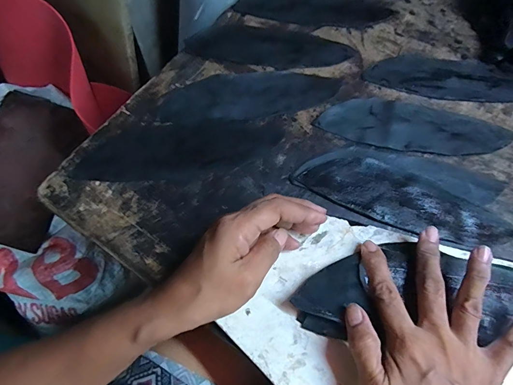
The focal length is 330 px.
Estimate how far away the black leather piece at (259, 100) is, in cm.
39.0
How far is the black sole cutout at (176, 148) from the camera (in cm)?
35.4
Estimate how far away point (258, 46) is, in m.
0.42
